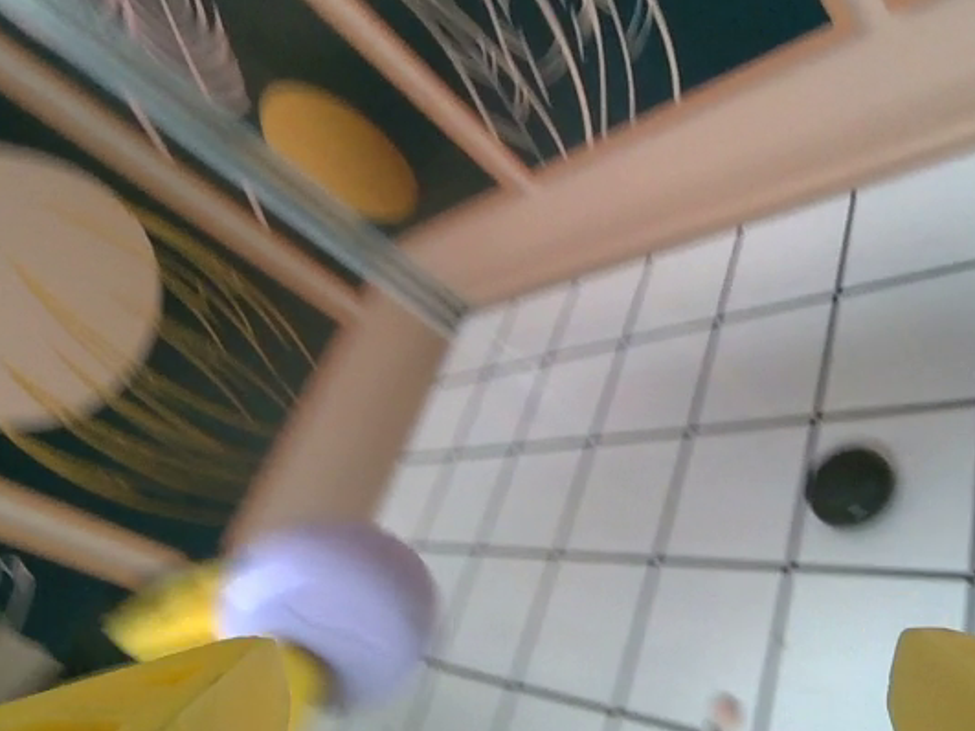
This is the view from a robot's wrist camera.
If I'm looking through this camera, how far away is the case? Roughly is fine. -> Depth: 0.16 meters.
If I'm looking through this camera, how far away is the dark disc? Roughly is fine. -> Depth: 0.40 meters.
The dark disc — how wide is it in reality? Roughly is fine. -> I'd put it at 0.05 meters.
